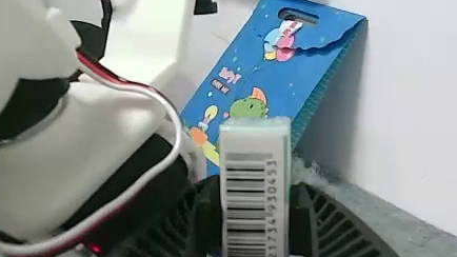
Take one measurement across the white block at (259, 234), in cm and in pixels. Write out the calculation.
True size ≈ 1.7 cm
Edges: (222, 235), (289, 234)
Size in the image = √((289 - 222)² + (235 - 234)²) = 67 px
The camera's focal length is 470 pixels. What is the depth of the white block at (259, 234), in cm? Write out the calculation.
Distance = focal length · true size / size in the image = 470 · 1.7 / 67 = 11.9 cm
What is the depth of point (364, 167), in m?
0.60
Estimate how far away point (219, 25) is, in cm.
78.9
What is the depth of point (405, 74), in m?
0.53
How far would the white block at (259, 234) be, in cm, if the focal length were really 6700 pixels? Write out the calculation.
Distance = focal length · true size / size in the image = 6700 · 1.7 / 67 = 170.0 cm
